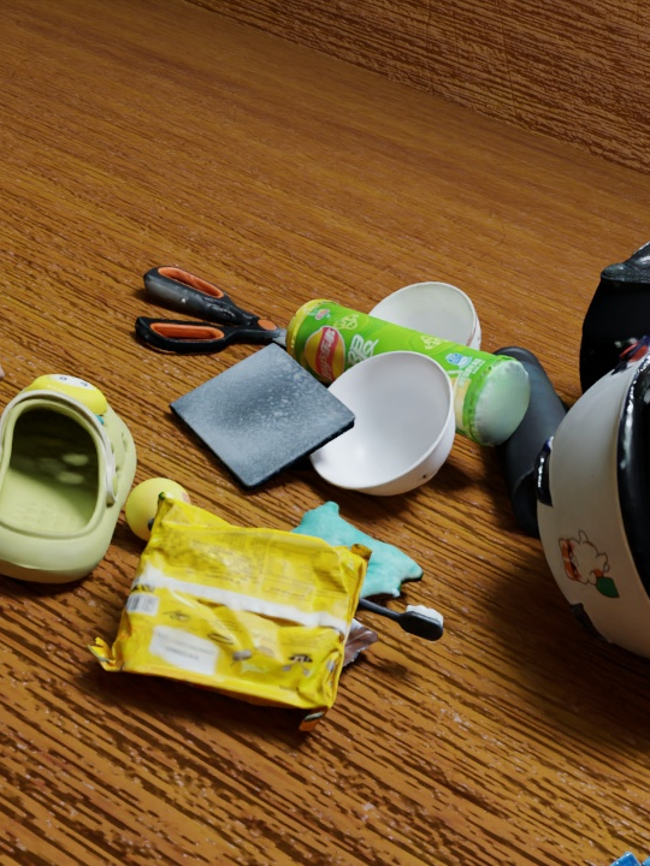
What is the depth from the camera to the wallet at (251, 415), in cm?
81.8
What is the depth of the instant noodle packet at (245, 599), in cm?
58.9
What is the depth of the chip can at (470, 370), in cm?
90.4
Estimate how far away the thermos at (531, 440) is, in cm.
92.8
